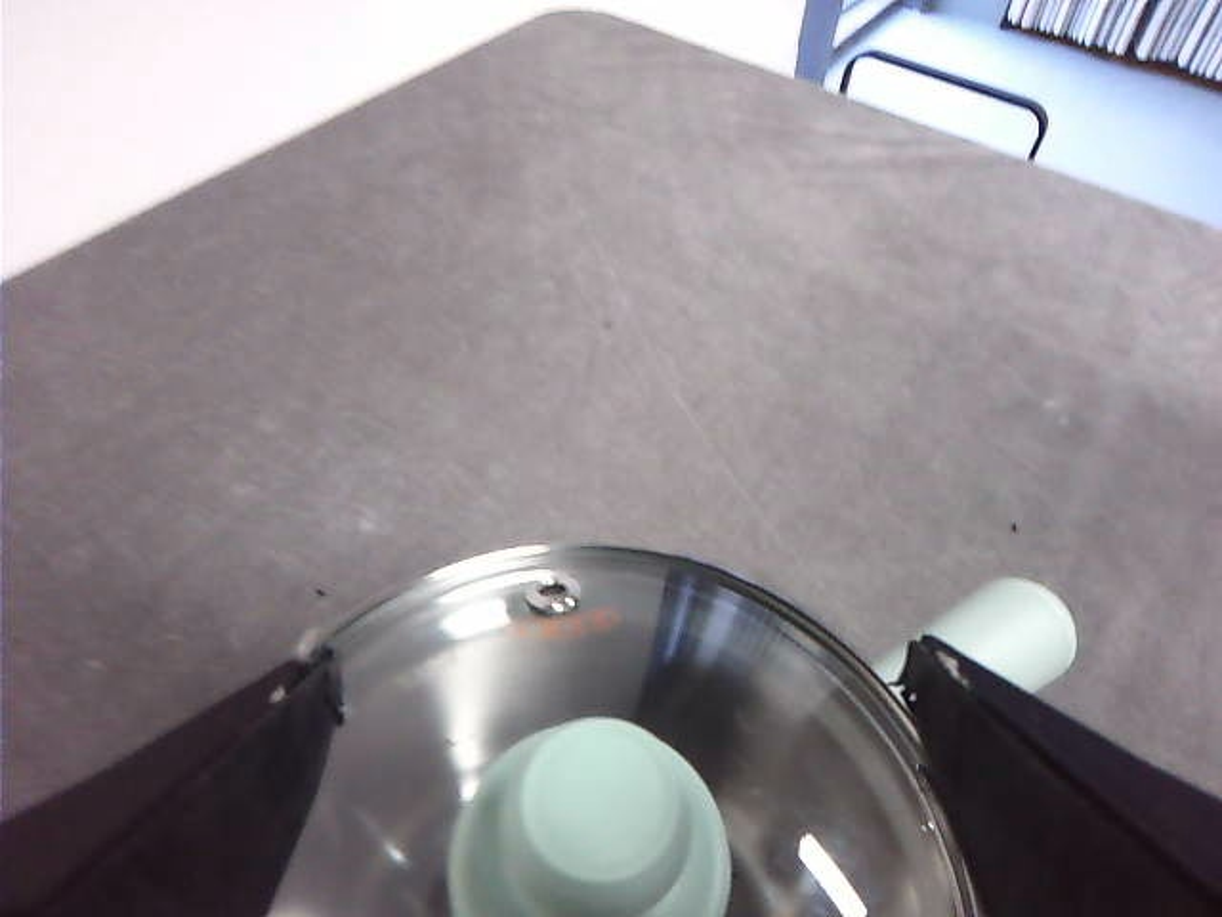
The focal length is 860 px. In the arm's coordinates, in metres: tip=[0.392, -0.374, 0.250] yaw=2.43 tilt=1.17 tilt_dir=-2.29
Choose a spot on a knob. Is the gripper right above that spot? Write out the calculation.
Knob: at (589, 826)
Spot straight below the gripper: (629, 760)
Offset right in the picture ~ -0.006 m
Offset up in the picture ~ -0.010 m
Picture right, in the arm's axes = (cos(yaw), sin(yaw)) = (cos(2.43), sin(2.43)) = (-0.757, 0.653)
Picture up, in the arm's axes = (-sin(yaw), cos(yaw)) = (-0.653, -0.757)
Move = offset right * picture right + offset up * picture up = -0.006 * (-0.757, 0.653) + (-0.010) * (-0.653, -0.757) = (0.011, 0.004) m
New position = tip + move = (0.392, -0.374) + (0.011, 0.004) = (0.403, -0.370) m
Distance to move = sqrt(0.011**2 + 0.004**2) = 0.012 m
Lined up (within 0.02 m)? 0.012 < 0.02, so yes
